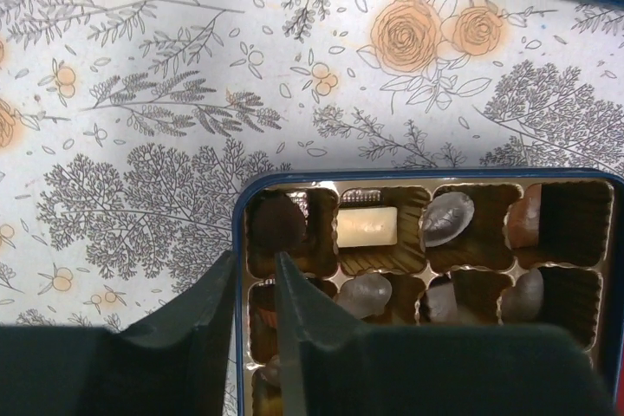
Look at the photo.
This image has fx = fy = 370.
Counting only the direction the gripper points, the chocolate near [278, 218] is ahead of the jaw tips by 0.033 m.
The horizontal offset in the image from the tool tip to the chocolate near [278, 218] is 0.011 m right.
